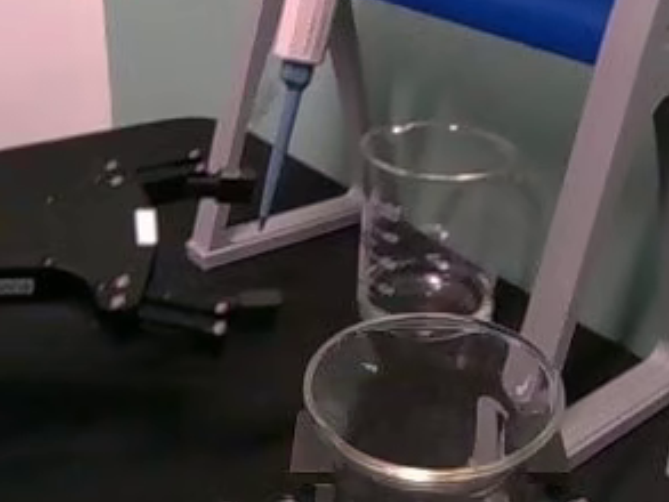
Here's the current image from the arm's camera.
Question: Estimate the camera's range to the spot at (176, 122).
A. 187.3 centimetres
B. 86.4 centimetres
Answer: B

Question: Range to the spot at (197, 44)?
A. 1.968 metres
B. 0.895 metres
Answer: B

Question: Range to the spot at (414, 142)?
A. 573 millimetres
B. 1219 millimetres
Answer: A

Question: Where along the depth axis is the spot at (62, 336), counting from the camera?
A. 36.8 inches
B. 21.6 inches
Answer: B

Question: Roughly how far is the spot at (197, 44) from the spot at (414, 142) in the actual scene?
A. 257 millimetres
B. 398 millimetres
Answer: B

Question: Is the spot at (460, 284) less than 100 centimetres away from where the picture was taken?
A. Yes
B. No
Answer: A

